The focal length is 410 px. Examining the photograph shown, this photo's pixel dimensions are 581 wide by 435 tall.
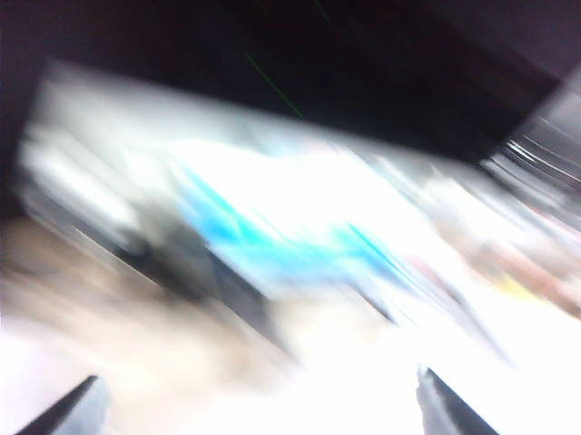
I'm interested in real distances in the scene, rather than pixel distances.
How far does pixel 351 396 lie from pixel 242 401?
0.154 meters

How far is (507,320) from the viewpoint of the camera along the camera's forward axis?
77.3 cm

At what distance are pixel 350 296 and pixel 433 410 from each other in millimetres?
504

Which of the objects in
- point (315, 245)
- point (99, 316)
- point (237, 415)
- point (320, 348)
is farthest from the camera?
point (320, 348)

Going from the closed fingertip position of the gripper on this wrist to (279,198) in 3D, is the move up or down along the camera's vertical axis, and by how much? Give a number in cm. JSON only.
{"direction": "up", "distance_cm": 6.5}

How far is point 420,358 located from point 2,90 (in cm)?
62.6

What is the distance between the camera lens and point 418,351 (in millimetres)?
658

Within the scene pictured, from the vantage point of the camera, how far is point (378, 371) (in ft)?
1.949

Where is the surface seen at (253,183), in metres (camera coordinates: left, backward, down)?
(0.059, -0.540, -0.046)

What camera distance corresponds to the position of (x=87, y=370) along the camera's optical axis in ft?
1.309

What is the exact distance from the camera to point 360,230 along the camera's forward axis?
57.9 cm

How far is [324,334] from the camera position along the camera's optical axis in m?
0.592

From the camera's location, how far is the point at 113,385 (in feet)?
1.317

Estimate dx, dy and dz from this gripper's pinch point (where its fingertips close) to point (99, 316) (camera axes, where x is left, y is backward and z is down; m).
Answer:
(0.184, -0.308, 0.058)

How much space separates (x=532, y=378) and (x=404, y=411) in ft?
0.933

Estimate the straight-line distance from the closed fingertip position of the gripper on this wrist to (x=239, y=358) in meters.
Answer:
0.427

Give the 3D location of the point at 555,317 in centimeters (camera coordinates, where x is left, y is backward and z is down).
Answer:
(-54.3, -87.6, 21.0)

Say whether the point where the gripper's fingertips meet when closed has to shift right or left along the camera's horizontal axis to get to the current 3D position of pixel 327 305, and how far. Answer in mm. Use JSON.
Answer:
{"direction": "right", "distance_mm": 51}

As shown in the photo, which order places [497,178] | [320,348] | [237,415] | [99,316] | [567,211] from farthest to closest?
[567,211] → [497,178] → [320,348] → [237,415] → [99,316]

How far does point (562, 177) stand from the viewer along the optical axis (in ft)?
2.649

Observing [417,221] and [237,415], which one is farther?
[417,221]

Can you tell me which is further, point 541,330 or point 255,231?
point 541,330

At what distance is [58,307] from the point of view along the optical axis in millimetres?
389

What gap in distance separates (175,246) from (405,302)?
0.356m

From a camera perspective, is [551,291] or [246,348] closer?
[246,348]

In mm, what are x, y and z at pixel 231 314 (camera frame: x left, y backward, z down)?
(77, -474, 111)

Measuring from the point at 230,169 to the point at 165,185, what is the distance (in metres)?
0.084
